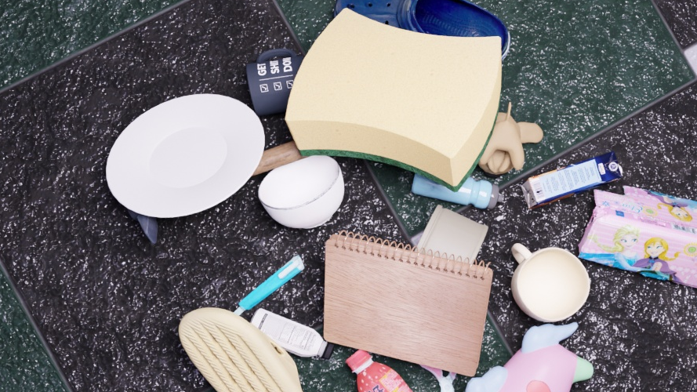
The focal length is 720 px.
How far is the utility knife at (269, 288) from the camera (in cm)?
99.3
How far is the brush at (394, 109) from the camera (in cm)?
92.6
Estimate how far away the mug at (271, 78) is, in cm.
99.6
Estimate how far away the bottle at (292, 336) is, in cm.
97.7
